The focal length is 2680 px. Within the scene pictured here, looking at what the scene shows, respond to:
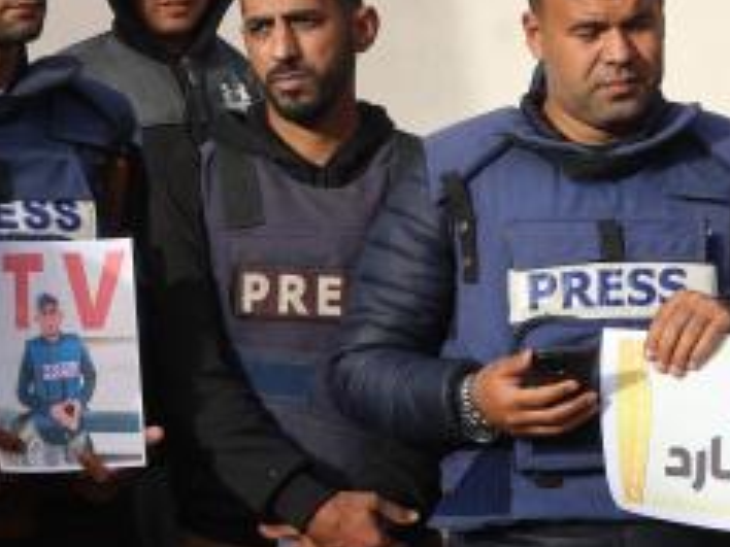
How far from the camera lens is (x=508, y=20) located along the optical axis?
19.3 m

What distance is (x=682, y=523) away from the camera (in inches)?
156

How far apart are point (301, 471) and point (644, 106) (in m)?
0.80

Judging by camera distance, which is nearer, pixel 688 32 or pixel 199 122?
pixel 199 122

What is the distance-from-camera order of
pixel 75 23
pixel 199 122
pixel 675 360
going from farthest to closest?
pixel 75 23, pixel 199 122, pixel 675 360

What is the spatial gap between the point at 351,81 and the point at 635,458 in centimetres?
91

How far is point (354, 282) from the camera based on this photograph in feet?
14.0

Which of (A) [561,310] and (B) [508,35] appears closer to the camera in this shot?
(A) [561,310]

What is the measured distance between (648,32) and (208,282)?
2.79 ft

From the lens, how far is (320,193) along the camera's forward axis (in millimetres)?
4365

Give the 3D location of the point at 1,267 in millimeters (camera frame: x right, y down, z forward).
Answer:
(-560, -9, 4180)

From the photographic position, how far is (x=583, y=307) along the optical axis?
4.00m

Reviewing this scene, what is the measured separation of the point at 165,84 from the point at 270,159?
89 cm

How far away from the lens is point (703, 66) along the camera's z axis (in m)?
20.4

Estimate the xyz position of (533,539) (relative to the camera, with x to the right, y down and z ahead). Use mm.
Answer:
(254, 402, 4036)

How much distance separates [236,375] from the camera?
436cm

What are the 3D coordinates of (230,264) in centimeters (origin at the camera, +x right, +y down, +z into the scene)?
(-22, -1, 435)

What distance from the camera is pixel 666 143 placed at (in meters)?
4.03

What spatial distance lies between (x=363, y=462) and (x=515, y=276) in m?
0.48

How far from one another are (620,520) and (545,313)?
1.08 feet

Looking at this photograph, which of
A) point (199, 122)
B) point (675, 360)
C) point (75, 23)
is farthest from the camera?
point (75, 23)

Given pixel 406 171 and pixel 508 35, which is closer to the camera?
pixel 406 171

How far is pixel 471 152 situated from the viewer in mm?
4091
